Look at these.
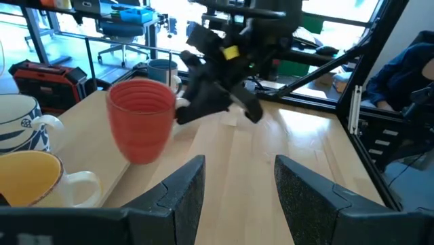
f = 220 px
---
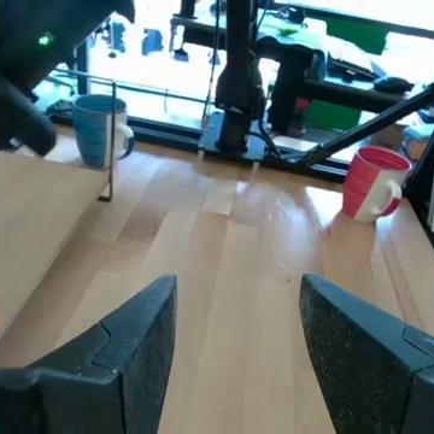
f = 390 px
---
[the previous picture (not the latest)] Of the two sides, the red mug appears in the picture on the left.
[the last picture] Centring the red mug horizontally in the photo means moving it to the left.
